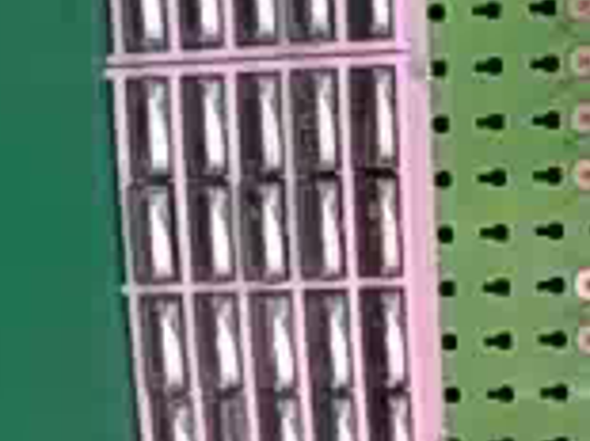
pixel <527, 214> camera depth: 72 centimeters
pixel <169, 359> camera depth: 65 centimeters
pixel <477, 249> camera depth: 73 centimeters
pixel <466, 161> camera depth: 73 centimeters
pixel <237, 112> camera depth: 62 centimeters
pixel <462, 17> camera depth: 73 centimeters
